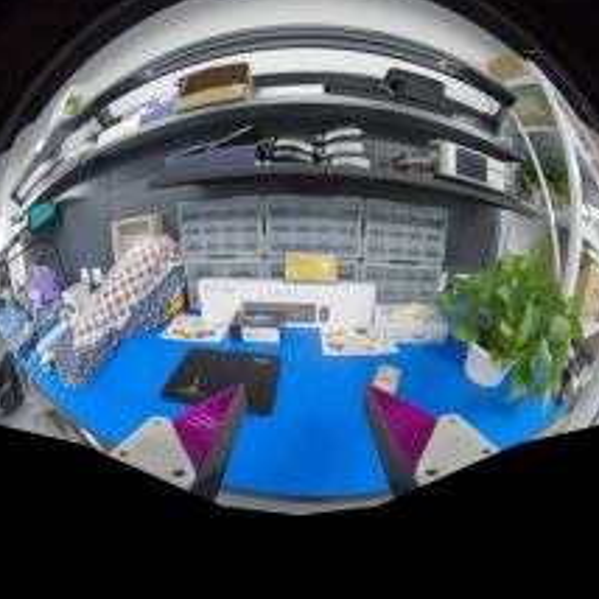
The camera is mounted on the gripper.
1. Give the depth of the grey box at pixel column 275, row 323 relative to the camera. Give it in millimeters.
671 mm.
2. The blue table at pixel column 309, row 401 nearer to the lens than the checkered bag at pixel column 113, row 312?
yep
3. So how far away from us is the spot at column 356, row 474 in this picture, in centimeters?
It's about 31.2 cm away.
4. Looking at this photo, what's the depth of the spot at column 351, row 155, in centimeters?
Somewhere near 58.0 cm.
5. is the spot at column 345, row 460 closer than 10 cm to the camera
nope
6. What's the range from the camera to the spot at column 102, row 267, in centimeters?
Somewhere near 98.1 cm.
